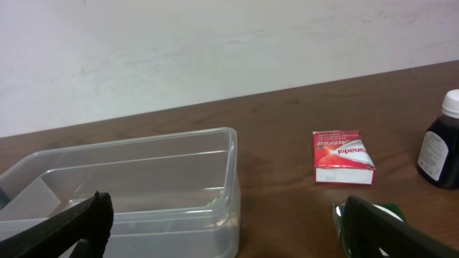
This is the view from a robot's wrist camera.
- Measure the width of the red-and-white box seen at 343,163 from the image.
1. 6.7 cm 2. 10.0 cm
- 1
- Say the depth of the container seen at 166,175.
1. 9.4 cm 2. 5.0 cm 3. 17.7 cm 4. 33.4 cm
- 4
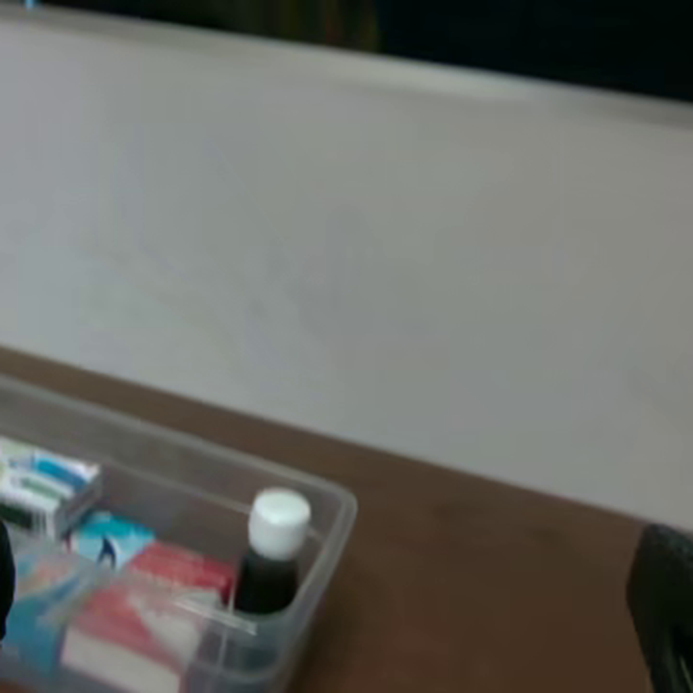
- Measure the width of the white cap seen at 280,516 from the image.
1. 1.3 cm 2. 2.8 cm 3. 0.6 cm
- 2
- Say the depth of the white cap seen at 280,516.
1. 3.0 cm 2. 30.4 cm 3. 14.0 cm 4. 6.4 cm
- 2
